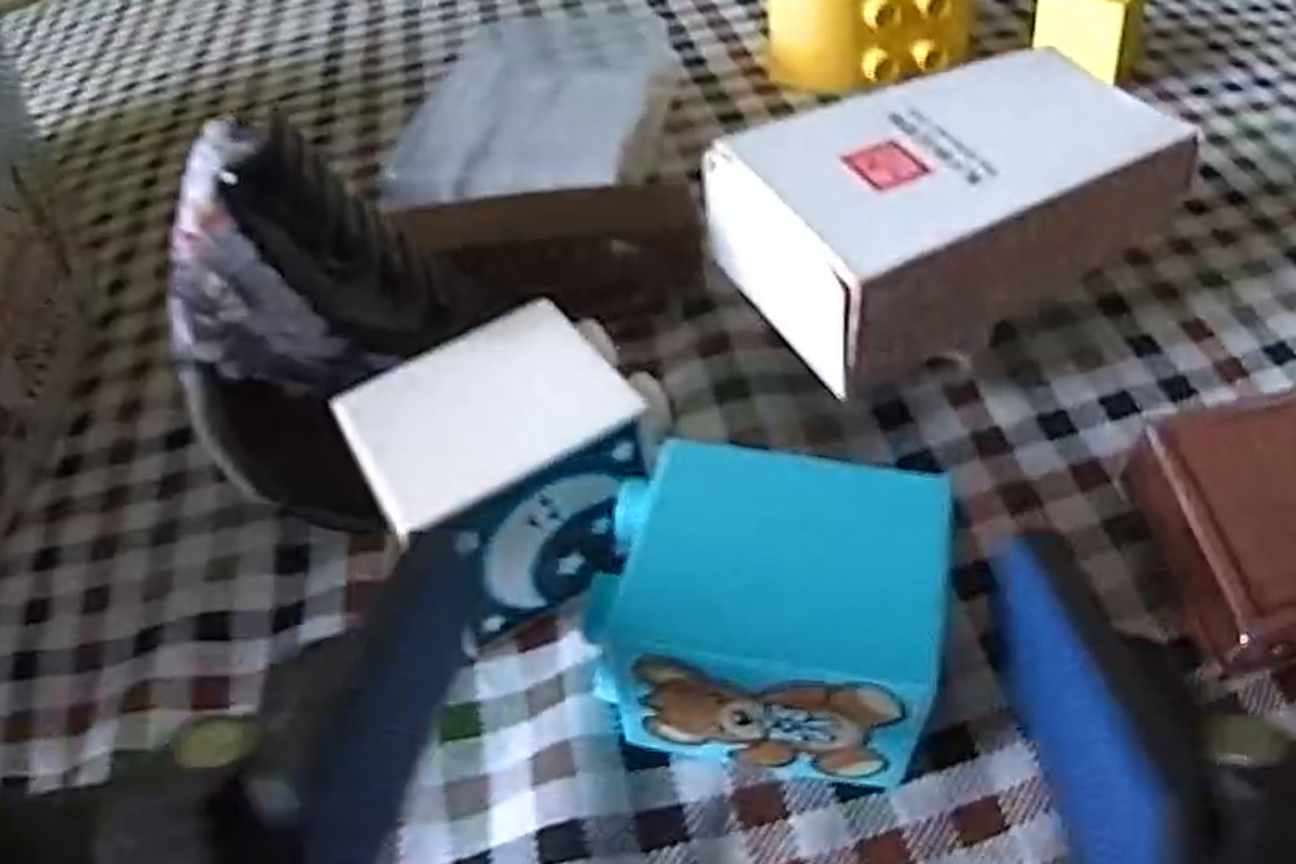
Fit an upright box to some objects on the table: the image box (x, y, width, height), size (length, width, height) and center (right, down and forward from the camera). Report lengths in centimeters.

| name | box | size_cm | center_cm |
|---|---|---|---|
| blue toy block | [588, 440, 364, 347] | [4.0, 3.1, 3.2] | [1.7, 2.7, 12.6] |

